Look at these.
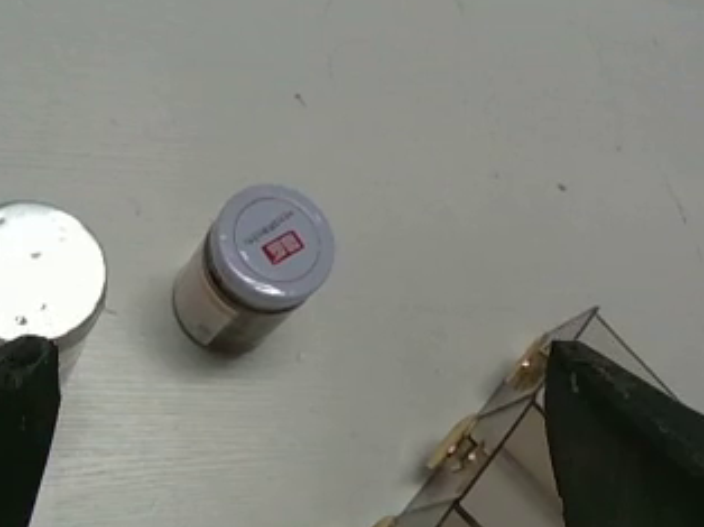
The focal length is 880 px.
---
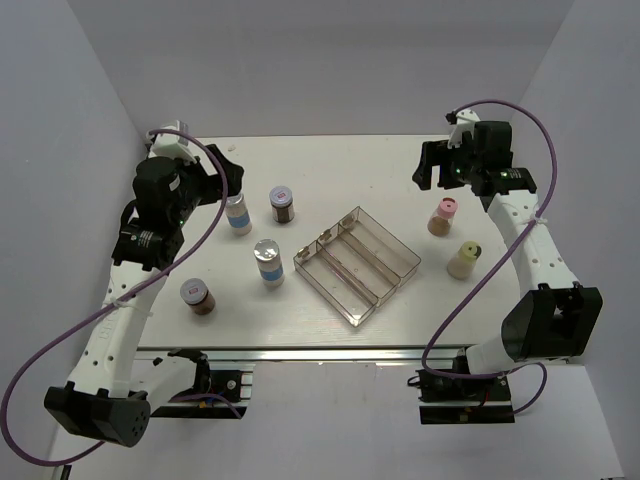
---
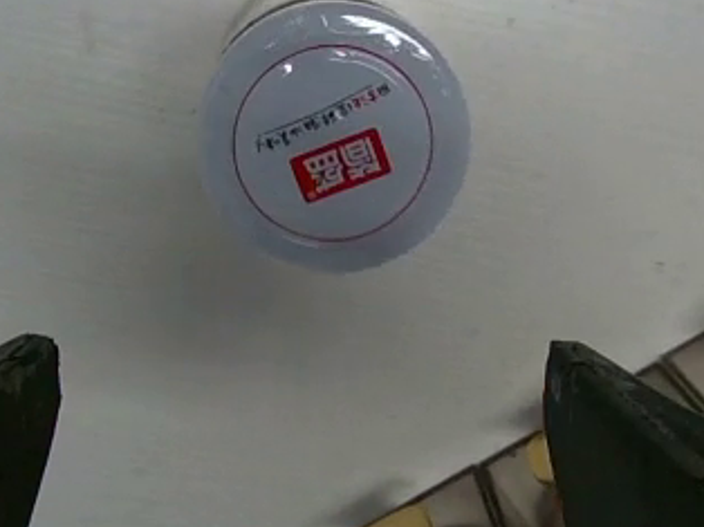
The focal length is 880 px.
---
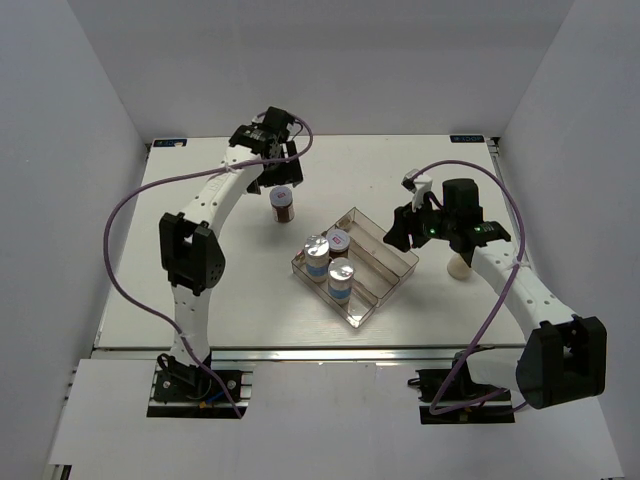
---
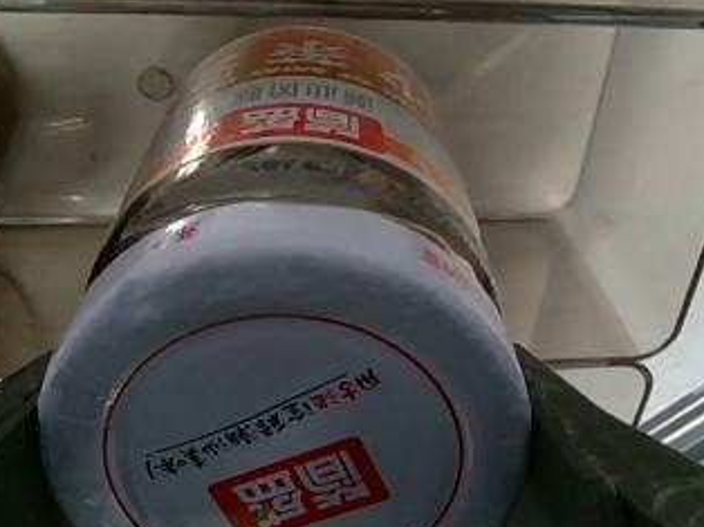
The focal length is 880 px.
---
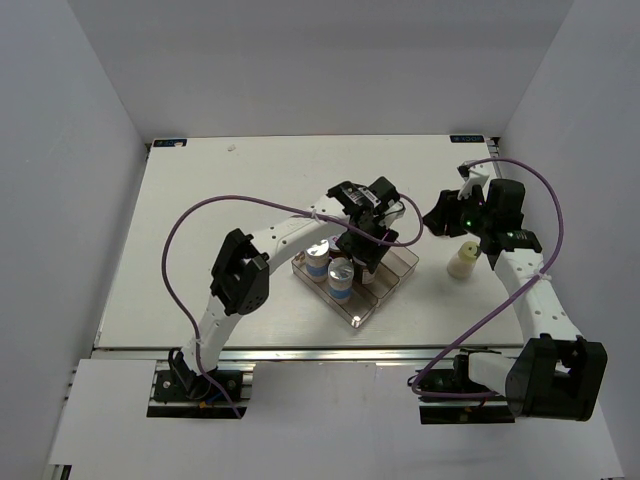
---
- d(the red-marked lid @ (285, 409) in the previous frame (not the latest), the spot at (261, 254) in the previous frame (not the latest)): 20mm.
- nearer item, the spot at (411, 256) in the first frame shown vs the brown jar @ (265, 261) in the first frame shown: The brown jar @ (265, 261) in the first frame shown.
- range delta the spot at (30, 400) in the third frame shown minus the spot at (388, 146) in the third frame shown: -58mm.
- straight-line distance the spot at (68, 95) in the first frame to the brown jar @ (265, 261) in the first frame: 189mm.
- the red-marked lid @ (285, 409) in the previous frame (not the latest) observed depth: 104mm.
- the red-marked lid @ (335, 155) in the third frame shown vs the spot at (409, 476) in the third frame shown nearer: The red-marked lid @ (335, 155) in the third frame shown.
